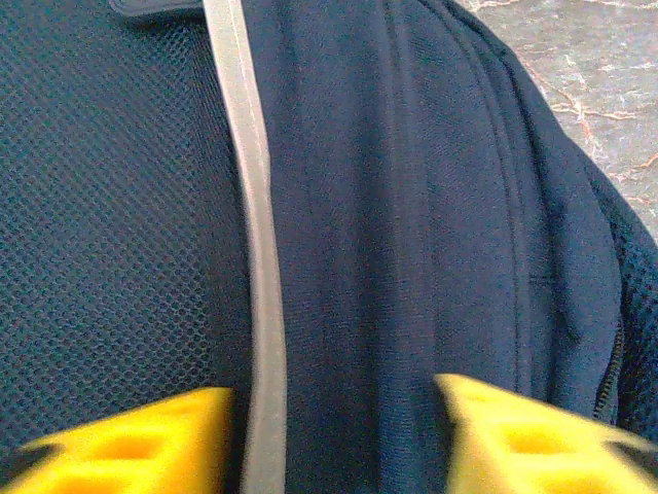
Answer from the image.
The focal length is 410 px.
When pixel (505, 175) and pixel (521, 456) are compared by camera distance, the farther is pixel (505, 175).
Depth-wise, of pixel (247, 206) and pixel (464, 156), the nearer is pixel (247, 206).
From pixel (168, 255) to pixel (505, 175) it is 9.5 cm.
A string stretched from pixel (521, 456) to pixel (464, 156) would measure 8.0 cm.
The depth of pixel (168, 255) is 9.3 cm.
